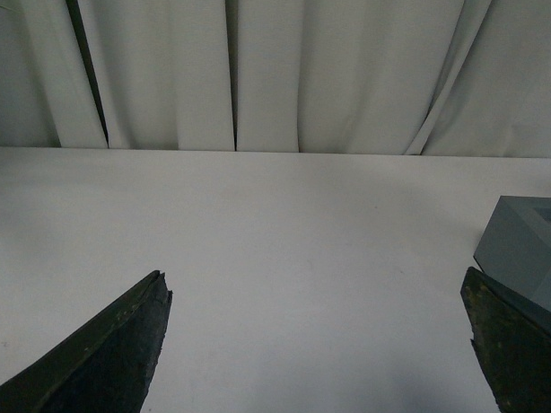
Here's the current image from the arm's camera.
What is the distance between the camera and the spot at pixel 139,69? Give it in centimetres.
Around 53.5 cm
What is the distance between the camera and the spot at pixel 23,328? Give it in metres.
Around 0.312 m
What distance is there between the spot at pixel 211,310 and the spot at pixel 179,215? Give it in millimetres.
Around 167 mm
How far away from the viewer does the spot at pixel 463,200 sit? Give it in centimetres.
Around 52.4 cm
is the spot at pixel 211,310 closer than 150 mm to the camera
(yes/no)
No
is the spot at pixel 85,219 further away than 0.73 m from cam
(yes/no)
No
